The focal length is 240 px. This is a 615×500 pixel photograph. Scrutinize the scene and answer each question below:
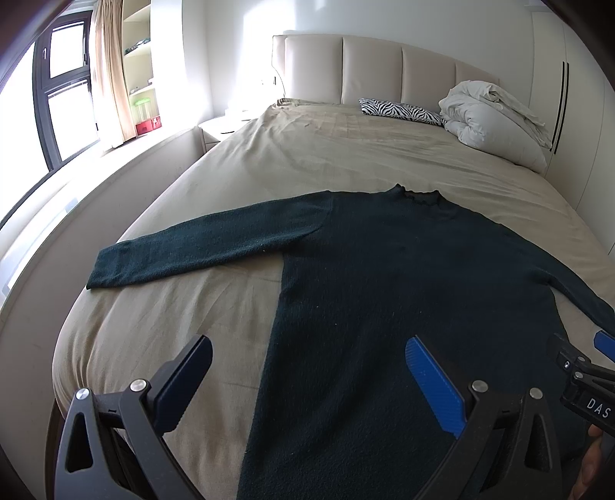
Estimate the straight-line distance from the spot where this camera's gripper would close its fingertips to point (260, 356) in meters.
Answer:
0.090

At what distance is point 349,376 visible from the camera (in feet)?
0.601

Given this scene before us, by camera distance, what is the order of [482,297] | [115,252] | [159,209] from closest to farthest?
[482,297]
[115,252]
[159,209]

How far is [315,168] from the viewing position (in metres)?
0.483

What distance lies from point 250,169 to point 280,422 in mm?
480

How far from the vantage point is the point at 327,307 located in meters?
0.232

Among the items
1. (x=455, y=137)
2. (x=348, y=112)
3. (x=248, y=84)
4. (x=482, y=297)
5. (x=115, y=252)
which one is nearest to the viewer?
(x=482, y=297)

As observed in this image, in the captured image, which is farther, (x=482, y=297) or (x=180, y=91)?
(x=180, y=91)

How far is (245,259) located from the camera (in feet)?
0.907

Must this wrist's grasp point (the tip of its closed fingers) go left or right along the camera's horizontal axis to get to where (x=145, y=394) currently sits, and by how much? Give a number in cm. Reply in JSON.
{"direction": "left", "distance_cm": 5.7}

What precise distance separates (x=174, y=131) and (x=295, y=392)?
168.5 cm

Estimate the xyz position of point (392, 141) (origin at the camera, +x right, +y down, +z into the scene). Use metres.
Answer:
(0.305, -0.445, 0.722)

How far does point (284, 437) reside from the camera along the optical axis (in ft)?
0.476

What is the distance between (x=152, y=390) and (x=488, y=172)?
928 millimetres

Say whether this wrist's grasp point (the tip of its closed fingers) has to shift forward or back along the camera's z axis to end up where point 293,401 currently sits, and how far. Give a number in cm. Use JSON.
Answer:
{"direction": "forward", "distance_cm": 3.6}

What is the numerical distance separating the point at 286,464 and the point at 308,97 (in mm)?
1767

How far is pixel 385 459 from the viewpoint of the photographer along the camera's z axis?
13.0 centimetres

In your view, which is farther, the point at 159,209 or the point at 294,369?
the point at 159,209

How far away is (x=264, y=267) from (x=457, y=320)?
23.1cm

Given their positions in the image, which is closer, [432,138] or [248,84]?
[432,138]

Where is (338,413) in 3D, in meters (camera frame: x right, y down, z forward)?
(0.025, 0.119, 0.161)

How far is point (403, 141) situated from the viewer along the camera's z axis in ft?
2.432

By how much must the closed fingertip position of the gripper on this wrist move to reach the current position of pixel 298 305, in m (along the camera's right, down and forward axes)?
(-0.009, 0.005, 0.099)

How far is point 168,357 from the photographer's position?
182 mm

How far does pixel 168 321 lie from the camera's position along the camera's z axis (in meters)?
0.211

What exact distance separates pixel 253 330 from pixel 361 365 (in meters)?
0.105

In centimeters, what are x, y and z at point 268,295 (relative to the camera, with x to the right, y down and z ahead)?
(-4.1, 3.2, 24.3)
